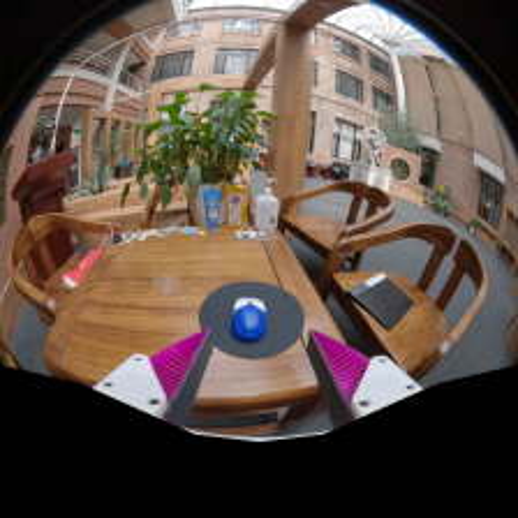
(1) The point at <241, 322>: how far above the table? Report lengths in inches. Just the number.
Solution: 1.4
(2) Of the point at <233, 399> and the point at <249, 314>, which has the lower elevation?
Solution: point at <233, 399>
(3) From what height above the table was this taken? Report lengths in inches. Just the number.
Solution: 12.1
